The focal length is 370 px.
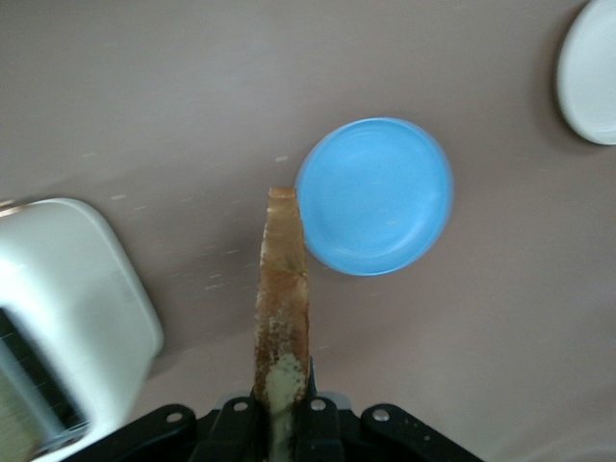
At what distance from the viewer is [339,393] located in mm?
564

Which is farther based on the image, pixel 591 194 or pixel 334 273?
pixel 591 194

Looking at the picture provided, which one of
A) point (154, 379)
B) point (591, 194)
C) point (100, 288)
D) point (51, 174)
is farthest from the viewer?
point (591, 194)

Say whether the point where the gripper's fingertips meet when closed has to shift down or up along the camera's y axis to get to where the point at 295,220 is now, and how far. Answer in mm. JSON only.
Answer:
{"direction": "up", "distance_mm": 68}

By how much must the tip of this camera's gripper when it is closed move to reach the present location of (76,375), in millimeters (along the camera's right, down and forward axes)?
(-189, 57, 150)

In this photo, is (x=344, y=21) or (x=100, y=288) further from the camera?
(x=344, y=21)

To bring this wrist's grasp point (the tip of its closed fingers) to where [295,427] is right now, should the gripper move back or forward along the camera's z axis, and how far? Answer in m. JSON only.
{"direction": "back", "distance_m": 0.053}

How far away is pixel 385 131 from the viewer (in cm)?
45.3

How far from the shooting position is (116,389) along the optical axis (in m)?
0.349

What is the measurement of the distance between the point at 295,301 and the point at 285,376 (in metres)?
0.023

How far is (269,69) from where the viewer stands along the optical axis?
426 millimetres

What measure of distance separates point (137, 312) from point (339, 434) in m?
0.405

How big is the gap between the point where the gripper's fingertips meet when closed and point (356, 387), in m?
0.444

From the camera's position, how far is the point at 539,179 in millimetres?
522

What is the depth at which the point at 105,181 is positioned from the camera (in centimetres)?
42.9

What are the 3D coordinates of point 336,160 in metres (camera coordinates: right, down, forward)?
(0.031, -0.092, 0.458)

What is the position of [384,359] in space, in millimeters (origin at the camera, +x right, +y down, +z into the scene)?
(111, 188, 561)

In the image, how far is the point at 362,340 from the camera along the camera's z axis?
1.791 feet

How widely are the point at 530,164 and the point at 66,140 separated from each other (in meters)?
0.585

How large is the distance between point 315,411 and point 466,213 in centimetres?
46.5

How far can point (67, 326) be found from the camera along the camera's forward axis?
31.0cm

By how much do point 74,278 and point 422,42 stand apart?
45.6cm

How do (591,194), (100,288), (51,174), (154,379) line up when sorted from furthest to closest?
(591,194), (154,379), (51,174), (100,288)

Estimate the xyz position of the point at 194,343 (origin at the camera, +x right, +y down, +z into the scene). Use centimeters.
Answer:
(-15.7, 14.6, 50.3)

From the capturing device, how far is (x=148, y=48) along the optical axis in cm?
40.0

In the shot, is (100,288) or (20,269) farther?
(100,288)

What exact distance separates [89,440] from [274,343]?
323 mm
